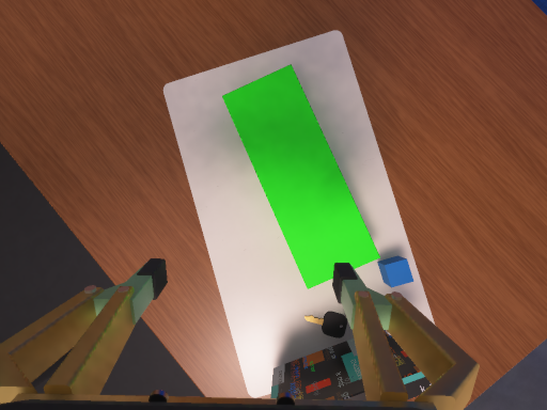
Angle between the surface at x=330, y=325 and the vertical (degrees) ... 90
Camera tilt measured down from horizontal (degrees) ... 86
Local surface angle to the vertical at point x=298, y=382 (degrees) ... 0
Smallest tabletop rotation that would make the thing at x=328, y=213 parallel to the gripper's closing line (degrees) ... 65
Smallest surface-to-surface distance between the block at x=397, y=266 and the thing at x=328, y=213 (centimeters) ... 1.1
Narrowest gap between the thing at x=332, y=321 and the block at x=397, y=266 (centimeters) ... 5.2
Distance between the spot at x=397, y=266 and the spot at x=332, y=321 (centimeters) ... 8.5
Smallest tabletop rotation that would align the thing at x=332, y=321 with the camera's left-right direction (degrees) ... 14
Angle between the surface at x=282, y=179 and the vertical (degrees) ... 90
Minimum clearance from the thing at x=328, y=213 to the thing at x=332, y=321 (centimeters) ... 3.4
